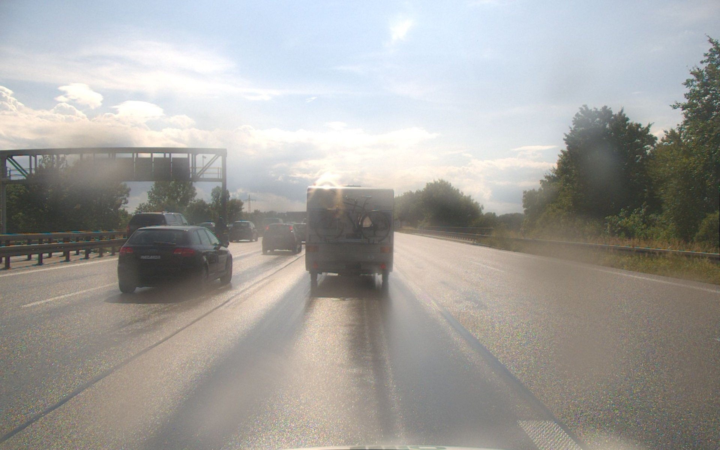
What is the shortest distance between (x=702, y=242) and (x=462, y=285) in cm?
1247

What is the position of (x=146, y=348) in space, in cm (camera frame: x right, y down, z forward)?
(-261, 144, 720)

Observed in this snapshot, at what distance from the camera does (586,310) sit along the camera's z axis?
10.8 metres

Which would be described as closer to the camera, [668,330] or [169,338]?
[169,338]

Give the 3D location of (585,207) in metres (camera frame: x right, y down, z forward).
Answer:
(13.62, -0.85, 37.59)

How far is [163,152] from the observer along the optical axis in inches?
2195

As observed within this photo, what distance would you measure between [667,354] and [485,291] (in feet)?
23.2

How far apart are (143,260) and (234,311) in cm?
276

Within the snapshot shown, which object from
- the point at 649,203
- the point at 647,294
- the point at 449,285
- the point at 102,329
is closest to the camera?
the point at 102,329

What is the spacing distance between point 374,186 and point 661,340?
805cm

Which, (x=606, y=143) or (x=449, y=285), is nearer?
(x=449, y=285)

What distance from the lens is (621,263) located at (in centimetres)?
2362

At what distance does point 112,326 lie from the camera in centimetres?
869

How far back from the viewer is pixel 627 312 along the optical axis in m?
10.8

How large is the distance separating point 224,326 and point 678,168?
23257 millimetres

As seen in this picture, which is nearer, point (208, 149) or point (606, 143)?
point (606, 143)

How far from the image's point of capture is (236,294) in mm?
12800

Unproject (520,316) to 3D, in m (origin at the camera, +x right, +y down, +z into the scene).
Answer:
(2.59, 1.52, 10.14)

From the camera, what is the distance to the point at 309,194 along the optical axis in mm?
14596

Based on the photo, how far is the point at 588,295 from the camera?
1347 centimetres

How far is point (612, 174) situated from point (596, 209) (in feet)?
7.10

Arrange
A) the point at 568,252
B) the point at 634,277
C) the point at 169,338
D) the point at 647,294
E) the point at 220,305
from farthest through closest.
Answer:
1. the point at 568,252
2. the point at 634,277
3. the point at 647,294
4. the point at 220,305
5. the point at 169,338

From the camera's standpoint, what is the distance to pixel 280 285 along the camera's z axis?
1488cm
